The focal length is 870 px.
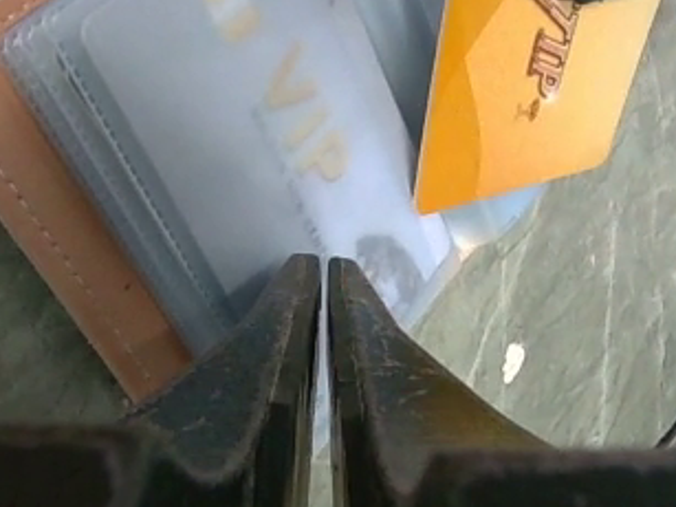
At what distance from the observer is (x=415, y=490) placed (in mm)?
37

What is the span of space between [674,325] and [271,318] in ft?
0.712

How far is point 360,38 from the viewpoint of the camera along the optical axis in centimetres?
15.7

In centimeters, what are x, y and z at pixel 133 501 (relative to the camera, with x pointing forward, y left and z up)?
(3.3, 0.8, -0.9)

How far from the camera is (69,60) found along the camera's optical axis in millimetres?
118

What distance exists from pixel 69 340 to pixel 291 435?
0.074 m

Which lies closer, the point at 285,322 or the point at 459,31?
the point at 285,322

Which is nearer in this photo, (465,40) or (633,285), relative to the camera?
(465,40)

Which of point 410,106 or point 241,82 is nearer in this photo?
point 241,82

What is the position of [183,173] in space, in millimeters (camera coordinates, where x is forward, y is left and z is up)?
(133, 24, 13)

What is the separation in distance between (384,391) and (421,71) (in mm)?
98

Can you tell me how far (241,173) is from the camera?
0.141m

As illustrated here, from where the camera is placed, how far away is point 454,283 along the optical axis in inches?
8.15

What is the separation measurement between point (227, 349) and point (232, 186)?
4.4cm

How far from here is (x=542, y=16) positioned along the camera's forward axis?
159 mm

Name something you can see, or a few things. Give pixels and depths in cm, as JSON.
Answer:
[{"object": "orange VIP card", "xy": [529, 12], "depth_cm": 15.7}, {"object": "salmon-brown cover", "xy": [1, 155], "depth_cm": 12.2}, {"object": "pale VIP card", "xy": [265, 109], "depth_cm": 14.3}]

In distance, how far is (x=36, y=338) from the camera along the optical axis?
13.6cm

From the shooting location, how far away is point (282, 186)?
0.148m
